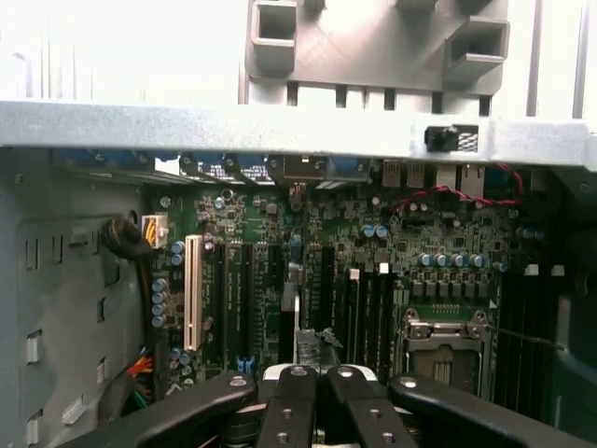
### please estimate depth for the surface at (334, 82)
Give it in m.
0.293 m

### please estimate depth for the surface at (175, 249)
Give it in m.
0.277 m

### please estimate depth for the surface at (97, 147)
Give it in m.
0.132 m

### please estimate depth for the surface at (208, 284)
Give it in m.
0.285 m

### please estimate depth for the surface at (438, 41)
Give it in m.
0.293 m

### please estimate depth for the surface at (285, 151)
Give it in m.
0.133 m

